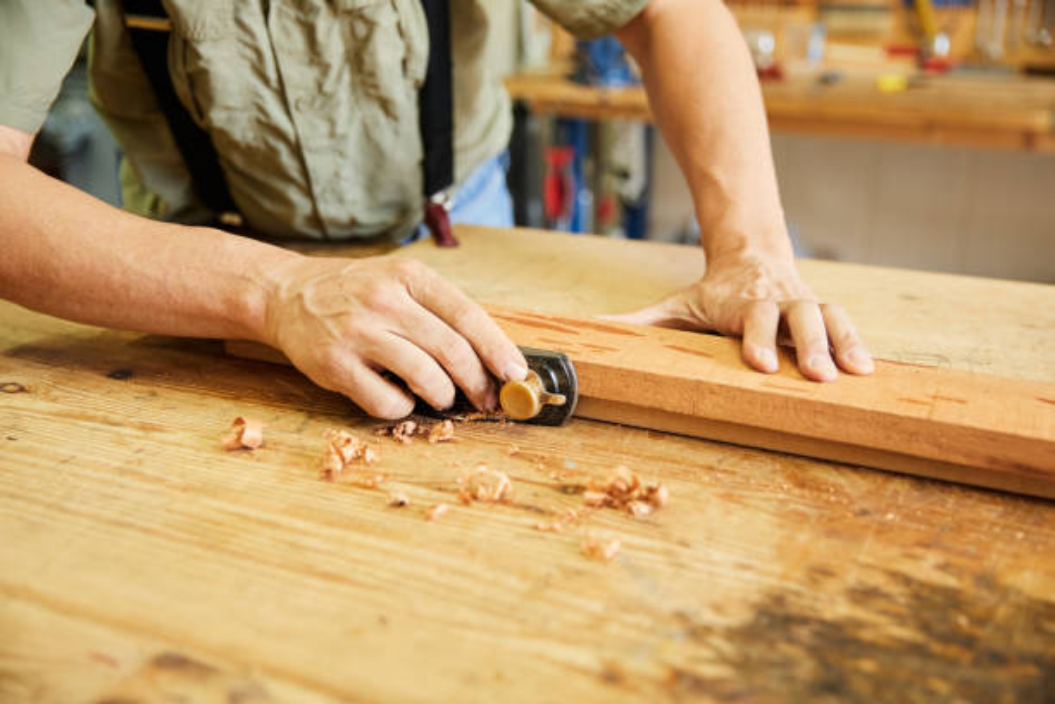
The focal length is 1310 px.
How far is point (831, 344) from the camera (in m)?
0.90
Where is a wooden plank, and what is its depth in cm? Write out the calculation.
Location: (793, 402)
Endpoints: (228, 347), (1048, 444)
Size in the image = sqrt((1048 - 228)**2 + (444 - 347)**2) = 826 px
Actual size ~ 53.6 cm
Distance = focal length * actual size / size in the image = 1310 * 53.6 / 826 = 85.0 cm
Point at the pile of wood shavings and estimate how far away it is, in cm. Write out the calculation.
Location: (626, 494)
Endpoints: (585, 490), (669, 497)
Size in the image = sqrt((669 - 585)**2 + (497 - 490)**2) = 84 px
Actual size ~ 5.2 cm
Distance = focal length * actual size / size in the image = 1310 * 5.2 / 84 = 81.1 cm
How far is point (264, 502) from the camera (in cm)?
80.6
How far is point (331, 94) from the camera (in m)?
1.16
